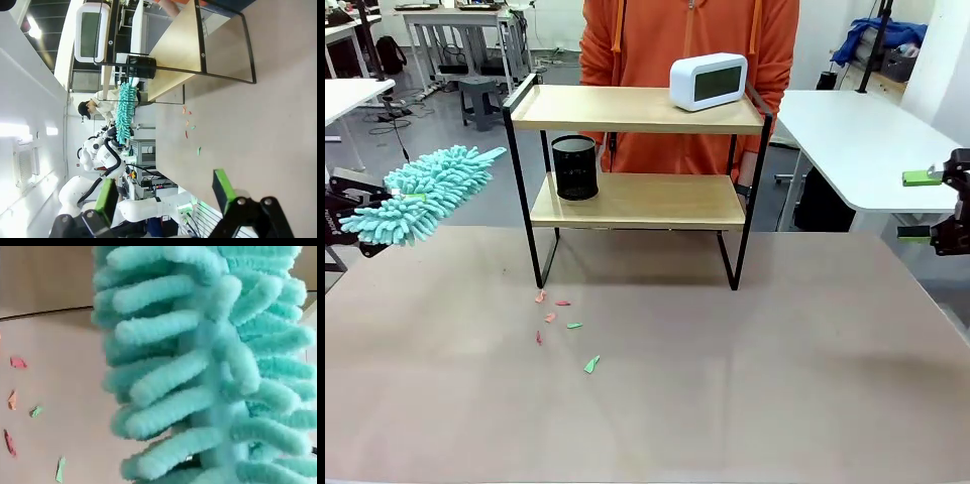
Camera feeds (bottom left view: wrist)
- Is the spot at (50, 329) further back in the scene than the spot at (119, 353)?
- Yes.
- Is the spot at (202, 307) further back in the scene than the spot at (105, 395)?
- No.
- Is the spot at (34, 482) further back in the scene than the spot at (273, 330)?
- Yes.
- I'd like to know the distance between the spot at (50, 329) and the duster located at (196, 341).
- 379 mm.
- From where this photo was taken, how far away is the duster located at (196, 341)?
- 106 mm.
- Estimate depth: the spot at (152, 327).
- 102 mm.
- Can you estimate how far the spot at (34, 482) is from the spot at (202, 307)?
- 367 mm.
